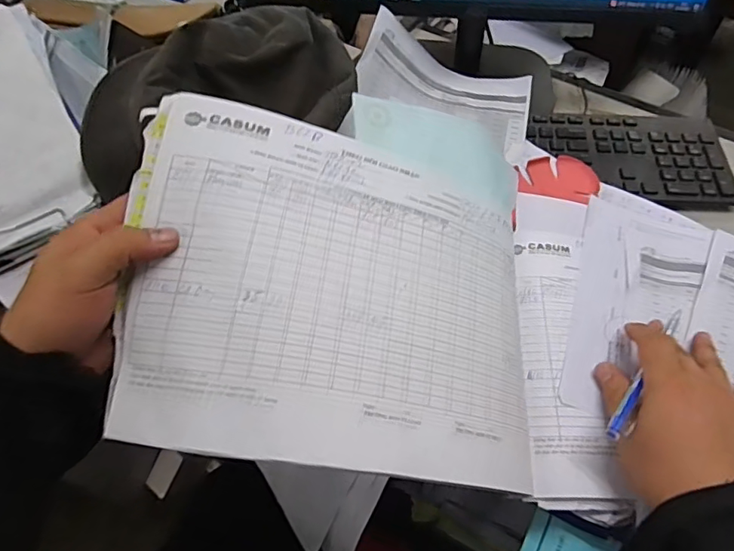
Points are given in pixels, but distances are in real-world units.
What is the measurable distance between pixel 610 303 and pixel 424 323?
0.595ft

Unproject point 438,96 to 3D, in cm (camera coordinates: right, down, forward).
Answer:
(8.2, -20.1, 57.8)

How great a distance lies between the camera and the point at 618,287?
1.357 feet

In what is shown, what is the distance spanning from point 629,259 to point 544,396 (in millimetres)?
159

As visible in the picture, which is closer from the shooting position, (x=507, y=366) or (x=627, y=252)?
(x=507, y=366)

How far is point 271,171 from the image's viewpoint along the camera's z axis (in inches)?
13.08

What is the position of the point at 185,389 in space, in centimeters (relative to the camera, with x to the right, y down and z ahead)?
(-9.6, 6.1, 29.1)

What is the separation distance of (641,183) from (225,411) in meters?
0.453

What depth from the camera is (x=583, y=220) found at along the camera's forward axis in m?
0.443

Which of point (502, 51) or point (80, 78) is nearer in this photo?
point (80, 78)

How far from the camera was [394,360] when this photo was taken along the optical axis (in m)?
0.307

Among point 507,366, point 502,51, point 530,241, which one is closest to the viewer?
point 507,366

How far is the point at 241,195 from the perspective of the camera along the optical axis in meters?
0.323

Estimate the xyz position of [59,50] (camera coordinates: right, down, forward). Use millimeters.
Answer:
(-304, -224, 555)

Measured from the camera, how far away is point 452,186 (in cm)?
37.2

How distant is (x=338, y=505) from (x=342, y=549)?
0.030 metres

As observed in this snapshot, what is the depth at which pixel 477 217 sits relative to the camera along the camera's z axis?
0.374 metres

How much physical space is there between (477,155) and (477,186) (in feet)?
0.090

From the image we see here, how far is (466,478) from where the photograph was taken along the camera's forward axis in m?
0.300

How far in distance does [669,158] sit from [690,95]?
1.018 metres

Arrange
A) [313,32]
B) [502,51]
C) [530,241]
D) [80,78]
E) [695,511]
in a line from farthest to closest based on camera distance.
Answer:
[502,51] > [80,78] > [313,32] > [530,241] > [695,511]

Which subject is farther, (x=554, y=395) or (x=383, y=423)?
(x=554, y=395)

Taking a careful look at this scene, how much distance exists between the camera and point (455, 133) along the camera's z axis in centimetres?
38.7
